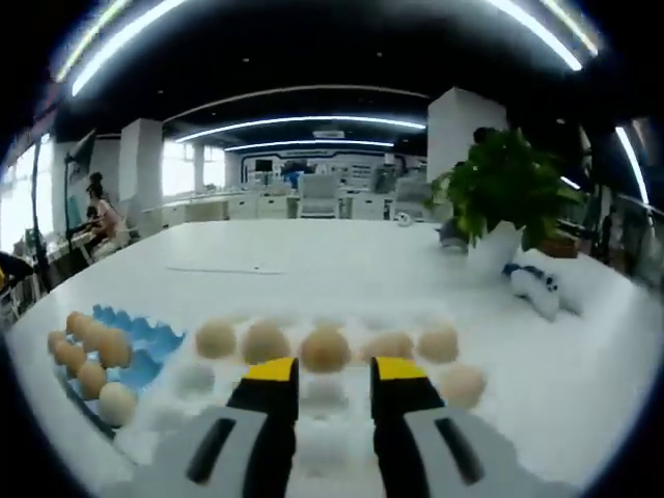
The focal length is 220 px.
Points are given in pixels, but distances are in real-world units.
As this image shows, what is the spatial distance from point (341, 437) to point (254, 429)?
0.280ft

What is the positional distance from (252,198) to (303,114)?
2956 mm

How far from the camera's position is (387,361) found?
0.328ft

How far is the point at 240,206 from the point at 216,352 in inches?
103.10

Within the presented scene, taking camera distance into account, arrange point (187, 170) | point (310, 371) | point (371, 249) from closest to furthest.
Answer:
point (310, 371), point (371, 249), point (187, 170)

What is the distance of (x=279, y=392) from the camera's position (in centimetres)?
6.9

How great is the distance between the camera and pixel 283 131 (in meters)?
5.23

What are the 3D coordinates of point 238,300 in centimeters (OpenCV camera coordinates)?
(-14.8, 6.6, 30.6)

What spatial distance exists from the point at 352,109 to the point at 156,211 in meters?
4.21

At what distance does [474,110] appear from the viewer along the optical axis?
208.0 cm

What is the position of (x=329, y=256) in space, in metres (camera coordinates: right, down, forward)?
(-0.012, -0.001, 0.499)

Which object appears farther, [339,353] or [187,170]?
[187,170]

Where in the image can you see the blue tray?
(140, 337)

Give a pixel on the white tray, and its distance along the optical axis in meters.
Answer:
(341, 411), 0.120 meters

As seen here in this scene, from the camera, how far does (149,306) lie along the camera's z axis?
25.6cm

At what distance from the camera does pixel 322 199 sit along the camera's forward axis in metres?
2.41

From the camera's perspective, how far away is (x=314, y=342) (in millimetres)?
167

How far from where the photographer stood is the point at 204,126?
382.6 cm

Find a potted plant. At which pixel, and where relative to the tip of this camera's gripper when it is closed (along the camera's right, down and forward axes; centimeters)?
(497, 193), offset (29.0, -17.4, 18.1)

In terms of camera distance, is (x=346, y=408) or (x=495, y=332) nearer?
(x=346, y=408)
